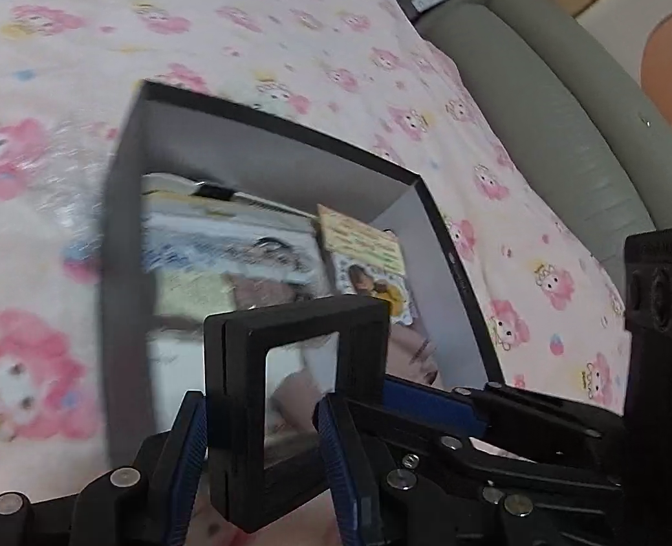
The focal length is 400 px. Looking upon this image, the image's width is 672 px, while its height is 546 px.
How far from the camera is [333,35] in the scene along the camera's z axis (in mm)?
743

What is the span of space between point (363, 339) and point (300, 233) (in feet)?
0.703

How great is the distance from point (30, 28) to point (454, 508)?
0.501 meters

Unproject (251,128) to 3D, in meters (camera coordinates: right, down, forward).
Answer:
(-0.061, -0.113, 0.291)

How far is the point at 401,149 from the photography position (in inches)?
24.96

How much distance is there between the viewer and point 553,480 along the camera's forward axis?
0.087m

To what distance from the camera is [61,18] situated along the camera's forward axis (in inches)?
11.92

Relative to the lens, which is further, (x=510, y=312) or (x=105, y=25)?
(x=510, y=312)

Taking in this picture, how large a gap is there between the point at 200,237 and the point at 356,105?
1.451ft

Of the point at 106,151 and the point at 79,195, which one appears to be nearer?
the point at 79,195

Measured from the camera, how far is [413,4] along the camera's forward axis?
1188 millimetres

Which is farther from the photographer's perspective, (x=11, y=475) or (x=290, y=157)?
(x=290, y=157)

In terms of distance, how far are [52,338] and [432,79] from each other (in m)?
0.886

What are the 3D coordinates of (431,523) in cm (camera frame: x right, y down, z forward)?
(2.0, 4.6, 6.3)

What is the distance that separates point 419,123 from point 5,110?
0.654 m

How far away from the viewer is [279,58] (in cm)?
54.8

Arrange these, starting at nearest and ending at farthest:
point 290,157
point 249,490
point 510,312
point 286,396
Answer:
point 249,490 → point 286,396 → point 290,157 → point 510,312

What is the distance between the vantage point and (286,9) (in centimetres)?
69.3

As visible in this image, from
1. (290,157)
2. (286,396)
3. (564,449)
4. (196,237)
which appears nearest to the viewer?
(564,449)

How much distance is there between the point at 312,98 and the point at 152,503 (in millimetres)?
562

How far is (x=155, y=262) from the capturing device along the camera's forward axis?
0.785 feet

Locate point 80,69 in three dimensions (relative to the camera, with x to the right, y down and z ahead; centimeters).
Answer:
(-23.5, -20.7, 29.2)

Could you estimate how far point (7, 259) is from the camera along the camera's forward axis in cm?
18.9
